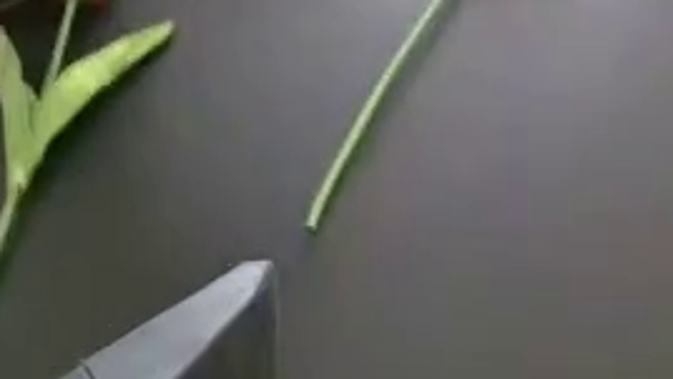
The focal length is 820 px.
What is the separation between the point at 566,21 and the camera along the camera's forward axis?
411 millimetres

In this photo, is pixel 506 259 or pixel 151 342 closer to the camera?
pixel 151 342

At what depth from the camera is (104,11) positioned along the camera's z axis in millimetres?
465

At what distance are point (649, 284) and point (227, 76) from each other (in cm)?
22.8

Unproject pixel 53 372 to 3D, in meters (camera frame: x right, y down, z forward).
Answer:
(-0.108, 0.070, 0.332)

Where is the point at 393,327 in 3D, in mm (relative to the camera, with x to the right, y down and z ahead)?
(23, 53, 321)

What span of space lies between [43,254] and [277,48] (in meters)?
0.151

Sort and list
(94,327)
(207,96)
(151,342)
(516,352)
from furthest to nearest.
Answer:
(207,96) > (94,327) > (516,352) > (151,342)

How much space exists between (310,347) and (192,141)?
12.7 centimetres

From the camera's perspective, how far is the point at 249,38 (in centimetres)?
43.5

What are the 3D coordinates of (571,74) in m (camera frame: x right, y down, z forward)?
(0.115, -0.057, 0.388)

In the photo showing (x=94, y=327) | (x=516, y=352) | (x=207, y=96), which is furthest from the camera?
(x=207, y=96)

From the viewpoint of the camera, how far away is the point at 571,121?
1.216 ft

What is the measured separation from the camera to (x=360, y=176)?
369 millimetres

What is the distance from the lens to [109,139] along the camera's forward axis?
1.329 feet

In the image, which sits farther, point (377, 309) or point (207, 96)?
point (207, 96)

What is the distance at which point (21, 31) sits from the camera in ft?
1.510

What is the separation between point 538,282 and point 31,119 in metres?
0.251

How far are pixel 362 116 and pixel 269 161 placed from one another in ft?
0.159

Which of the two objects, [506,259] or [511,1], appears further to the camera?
[511,1]

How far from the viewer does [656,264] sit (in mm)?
319

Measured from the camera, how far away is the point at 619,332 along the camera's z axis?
0.304 meters

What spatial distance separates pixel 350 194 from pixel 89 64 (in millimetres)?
154
